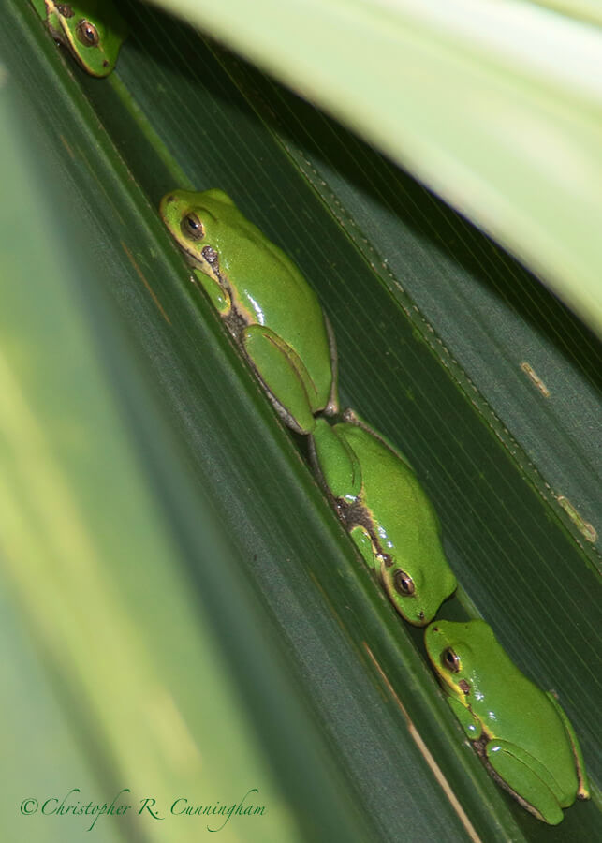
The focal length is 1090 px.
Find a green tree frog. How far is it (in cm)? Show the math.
Pixel: (258, 303)
Endpoints: (185, 190), (330, 413)
Size in pixels = √((330 - 185)² + (413 - 190)²) = 266 px
Actual size ≈ 3.8 cm
Depth = focal length × actual size / size in pixels = 1090 × 3.8 / 266 = 15.6 cm
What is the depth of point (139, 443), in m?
0.09
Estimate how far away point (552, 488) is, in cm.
14.5
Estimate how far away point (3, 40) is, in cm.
13.1
